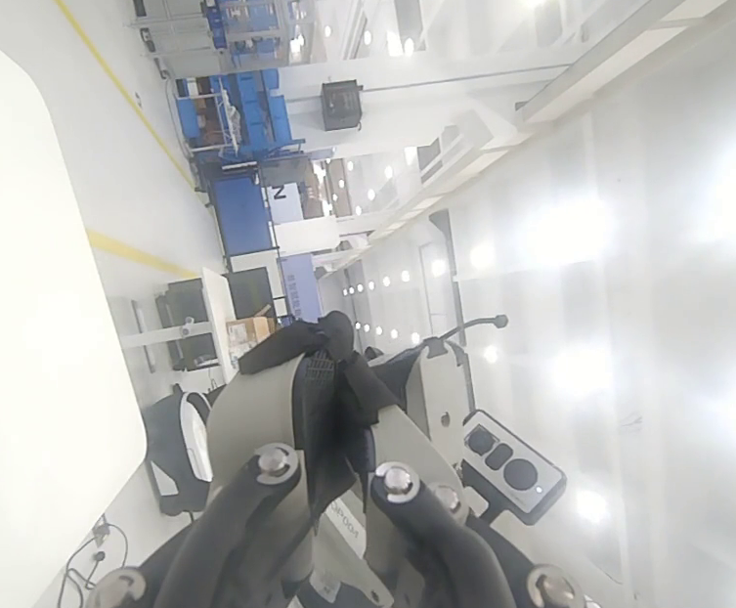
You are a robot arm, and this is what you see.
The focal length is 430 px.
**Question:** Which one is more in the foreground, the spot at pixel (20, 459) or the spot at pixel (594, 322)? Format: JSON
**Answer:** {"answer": "spot at pixel (20, 459)"}

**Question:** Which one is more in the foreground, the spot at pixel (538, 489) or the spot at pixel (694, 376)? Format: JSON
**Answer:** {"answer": "spot at pixel (538, 489)"}

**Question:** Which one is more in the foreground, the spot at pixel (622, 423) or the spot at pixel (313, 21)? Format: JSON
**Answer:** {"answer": "spot at pixel (622, 423)"}

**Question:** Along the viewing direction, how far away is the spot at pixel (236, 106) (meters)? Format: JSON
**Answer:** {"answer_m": 5.59}

